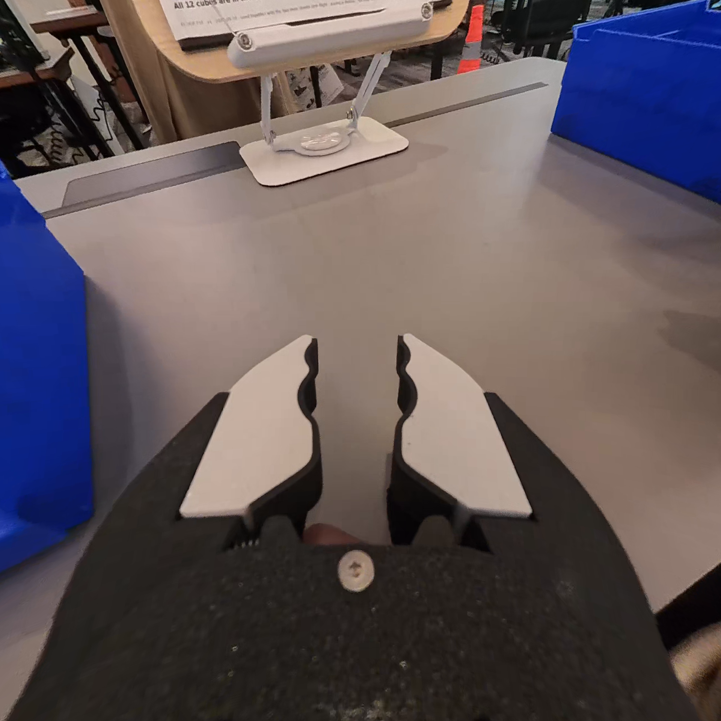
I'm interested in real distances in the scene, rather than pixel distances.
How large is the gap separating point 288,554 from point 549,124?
62.1 cm

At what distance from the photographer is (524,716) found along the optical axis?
0.119 ft

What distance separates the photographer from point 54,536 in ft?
0.47

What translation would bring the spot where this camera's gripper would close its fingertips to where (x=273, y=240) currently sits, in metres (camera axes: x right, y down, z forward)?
(-0.092, -0.119, 0.179)

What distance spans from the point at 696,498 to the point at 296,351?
0.21 m

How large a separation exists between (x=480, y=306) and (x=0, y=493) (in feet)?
0.94

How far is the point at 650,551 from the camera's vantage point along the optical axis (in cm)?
14.2

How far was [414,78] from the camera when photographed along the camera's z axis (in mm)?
3181

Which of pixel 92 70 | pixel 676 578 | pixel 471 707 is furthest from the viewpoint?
pixel 92 70

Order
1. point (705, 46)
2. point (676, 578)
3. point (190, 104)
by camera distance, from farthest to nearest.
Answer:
point (190, 104)
point (705, 46)
point (676, 578)

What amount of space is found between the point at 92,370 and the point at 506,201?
0.42 m

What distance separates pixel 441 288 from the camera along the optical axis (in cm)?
25.9

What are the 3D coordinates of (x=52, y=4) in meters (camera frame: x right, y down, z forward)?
(-2.955, -3.413, 2.901)

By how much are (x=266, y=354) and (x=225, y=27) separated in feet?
1.00

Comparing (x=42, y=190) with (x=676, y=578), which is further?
(x=42, y=190)

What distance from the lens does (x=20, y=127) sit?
5.699 ft

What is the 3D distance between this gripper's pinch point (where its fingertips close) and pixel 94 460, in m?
0.19

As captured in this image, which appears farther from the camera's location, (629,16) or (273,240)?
(629,16)

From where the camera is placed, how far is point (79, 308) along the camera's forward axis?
263 mm

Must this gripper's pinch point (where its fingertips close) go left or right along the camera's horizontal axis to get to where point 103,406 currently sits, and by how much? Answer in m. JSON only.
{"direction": "left", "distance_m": 0.180}

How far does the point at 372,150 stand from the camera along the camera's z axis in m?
0.43

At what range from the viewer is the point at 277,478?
67 mm

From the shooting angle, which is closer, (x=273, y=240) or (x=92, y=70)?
(x=273, y=240)

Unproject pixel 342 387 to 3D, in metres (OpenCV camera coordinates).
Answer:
(-0.013, 0.019, 0.209)

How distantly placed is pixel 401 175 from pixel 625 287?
0.28 meters

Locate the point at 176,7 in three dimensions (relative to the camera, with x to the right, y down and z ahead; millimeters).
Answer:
(-159, -305, 261)

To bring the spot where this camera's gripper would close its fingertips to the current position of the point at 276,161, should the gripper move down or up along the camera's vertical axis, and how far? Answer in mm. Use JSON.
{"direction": "up", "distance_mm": 275}
